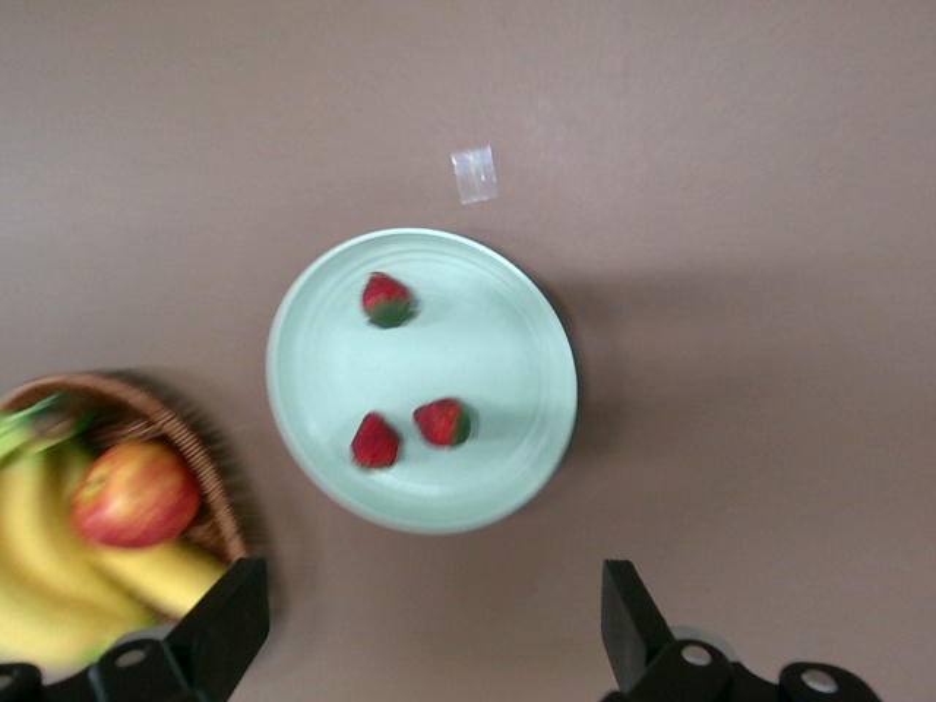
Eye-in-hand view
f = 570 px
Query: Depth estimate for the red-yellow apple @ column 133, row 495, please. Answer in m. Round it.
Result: The red-yellow apple @ column 133, row 495 sits about 0.36 m away.
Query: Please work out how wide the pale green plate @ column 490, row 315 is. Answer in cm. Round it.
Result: Just about 20 cm.
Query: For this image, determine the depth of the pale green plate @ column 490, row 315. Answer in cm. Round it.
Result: Its depth is about 35 cm.
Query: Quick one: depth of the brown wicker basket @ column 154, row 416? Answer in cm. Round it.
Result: Looks like 38 cm.
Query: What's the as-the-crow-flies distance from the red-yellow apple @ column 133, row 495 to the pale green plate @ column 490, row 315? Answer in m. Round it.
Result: 0.26 m
